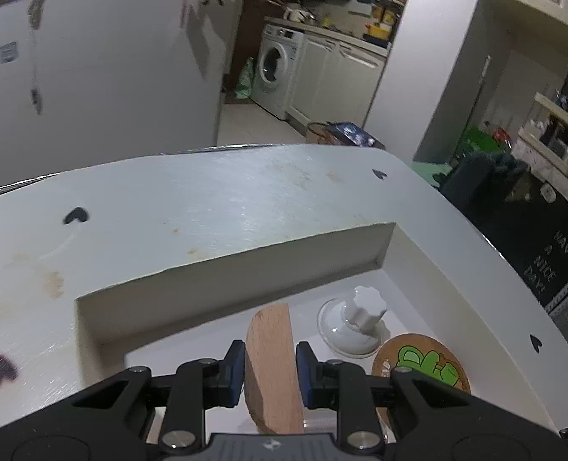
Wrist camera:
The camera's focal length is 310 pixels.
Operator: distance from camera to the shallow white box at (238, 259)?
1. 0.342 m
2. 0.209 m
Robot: 2
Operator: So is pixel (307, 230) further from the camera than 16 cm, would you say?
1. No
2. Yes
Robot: 2
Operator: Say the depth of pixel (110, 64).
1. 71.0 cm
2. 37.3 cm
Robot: 1
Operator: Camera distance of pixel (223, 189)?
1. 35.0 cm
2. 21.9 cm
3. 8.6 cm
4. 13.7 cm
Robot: 1
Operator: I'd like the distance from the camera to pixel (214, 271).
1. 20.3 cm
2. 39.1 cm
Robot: 1
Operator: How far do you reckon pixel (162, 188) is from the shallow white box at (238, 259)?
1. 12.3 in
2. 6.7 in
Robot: 2
